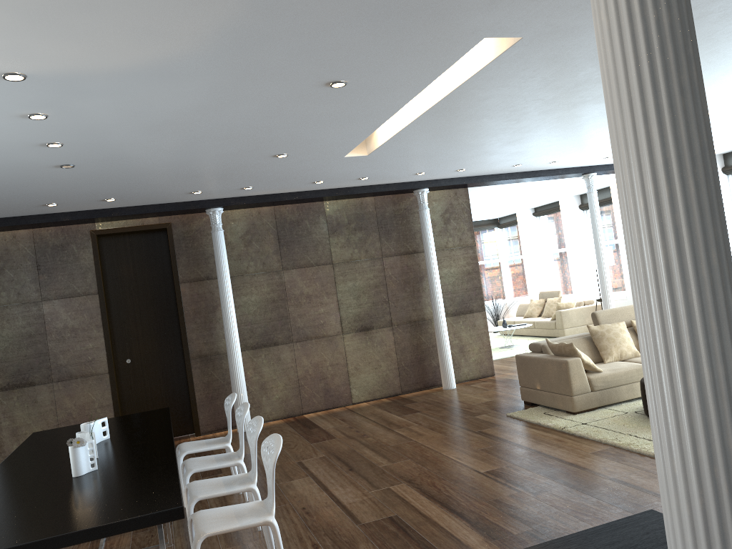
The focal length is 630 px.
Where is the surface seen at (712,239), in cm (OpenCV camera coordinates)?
(58, -6, 105)

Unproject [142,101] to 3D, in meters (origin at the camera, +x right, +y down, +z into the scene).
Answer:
(-1.43, -1.11, 4.05)

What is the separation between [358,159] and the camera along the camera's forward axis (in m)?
6.84

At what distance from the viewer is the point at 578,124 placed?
6.65 meters

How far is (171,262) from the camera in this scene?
8261 millimetres

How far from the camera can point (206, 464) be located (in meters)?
4.87

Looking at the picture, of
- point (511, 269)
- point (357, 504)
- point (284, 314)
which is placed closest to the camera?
point (357, 504)

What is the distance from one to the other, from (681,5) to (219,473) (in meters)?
6.05

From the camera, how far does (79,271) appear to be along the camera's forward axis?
7911 millimetres

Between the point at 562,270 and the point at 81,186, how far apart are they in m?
11.9

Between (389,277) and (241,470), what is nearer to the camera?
(241,470)

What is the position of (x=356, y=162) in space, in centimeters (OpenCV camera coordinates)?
(-11, -124, 702)

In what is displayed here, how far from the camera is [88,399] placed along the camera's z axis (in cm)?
785

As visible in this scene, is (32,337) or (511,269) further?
(511,269)

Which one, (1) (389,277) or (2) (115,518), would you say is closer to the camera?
(2) (115,518)

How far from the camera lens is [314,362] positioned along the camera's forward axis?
877 centimetres

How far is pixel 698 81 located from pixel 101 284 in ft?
26.0

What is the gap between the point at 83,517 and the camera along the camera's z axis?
300 centimetres

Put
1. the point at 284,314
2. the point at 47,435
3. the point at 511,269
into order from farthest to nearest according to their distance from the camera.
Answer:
the point at 511,269 > the point at 284,314 > the point at 47,435

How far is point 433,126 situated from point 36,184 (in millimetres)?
3725

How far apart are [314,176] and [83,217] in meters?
2.79

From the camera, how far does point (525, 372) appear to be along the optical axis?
7.23 meters

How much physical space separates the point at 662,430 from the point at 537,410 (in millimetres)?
6088
